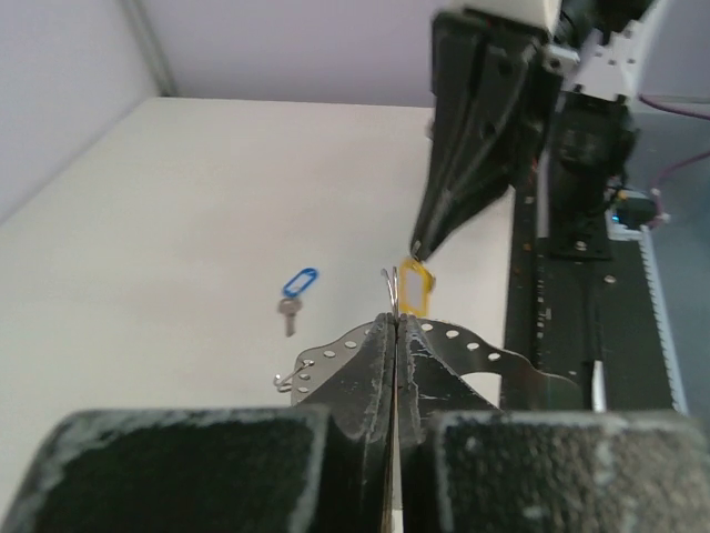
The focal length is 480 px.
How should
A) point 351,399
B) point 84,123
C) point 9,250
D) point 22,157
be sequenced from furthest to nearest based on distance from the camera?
point 84,123 > point 22,157 > point 9,250 > point 351,399

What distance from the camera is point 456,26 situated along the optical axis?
23.9 centimetres

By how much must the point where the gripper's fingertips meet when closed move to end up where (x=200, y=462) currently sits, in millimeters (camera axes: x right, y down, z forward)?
(-24, -5, -116)

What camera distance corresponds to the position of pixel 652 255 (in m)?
0.516

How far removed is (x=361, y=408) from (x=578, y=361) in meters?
0.427

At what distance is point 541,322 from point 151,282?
0.457m

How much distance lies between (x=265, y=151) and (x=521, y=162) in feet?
1.845

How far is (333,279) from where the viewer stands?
0.564 meters

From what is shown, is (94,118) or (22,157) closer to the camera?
(22,157)

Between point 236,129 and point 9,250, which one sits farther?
point 236,129

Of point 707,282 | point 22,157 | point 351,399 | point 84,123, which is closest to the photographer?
point 351,399

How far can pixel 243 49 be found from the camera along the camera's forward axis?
90.5cm

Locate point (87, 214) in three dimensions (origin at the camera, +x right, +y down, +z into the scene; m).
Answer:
(-0.378, -0.073, 0.714)

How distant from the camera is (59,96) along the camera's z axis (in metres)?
0.792

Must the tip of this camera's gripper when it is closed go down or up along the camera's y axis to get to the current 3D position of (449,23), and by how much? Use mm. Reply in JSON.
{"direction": "up", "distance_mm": 143}

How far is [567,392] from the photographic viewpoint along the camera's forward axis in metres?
0.417

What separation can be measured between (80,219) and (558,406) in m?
0.667

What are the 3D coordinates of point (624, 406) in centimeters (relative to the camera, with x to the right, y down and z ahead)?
(23.9, 12.5, 40.0)

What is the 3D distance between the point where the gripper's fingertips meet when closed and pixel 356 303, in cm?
38.7

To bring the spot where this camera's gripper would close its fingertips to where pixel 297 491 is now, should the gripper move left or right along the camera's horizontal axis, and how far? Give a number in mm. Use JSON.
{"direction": "left", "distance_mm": 17}

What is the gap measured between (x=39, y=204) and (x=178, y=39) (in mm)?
404

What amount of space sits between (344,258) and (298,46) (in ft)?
1.600

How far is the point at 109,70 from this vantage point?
0.879 m

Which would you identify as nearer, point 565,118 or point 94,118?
point 565,118

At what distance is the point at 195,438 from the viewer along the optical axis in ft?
0.111

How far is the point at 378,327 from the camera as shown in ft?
0.427

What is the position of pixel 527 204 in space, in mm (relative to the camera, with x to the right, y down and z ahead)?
(233, -83, 622)
